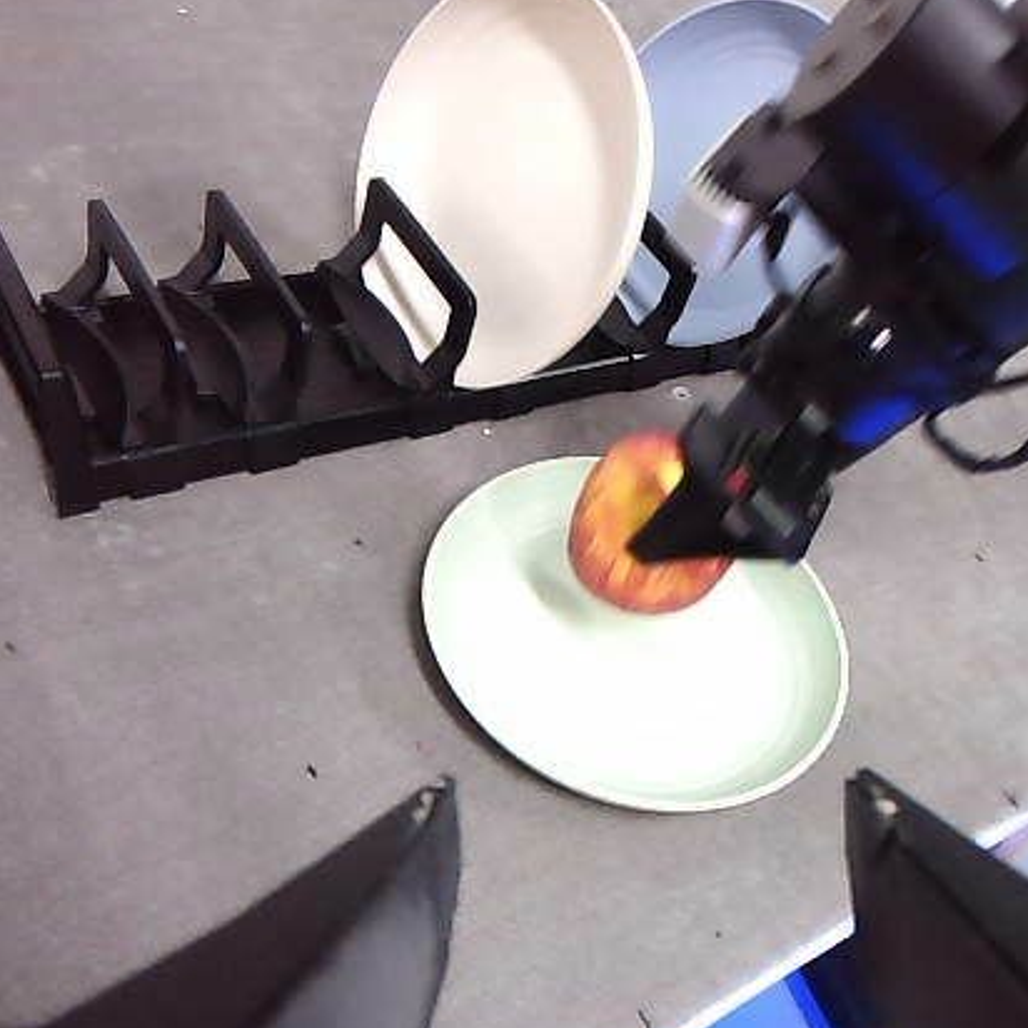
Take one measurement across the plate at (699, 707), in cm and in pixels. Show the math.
Real span ≈ 19.6 cm
Edges: (432, 549), (825, 745)
Span in pixels = √((825 - 432)² + (745 - 549)²) = 439 px
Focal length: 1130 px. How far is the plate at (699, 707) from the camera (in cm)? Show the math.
Depth = focal length × real span / span in pixels = 1130 × 19.6 / 439 = 50.5 cm
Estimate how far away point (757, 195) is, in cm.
37.6
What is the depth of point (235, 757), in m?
0.439
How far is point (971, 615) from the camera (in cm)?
61.9
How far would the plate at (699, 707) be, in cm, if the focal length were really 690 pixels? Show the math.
Depth = focal length × real span / span in pixels = 690 × 19.6 / 439 = 30.8 cm
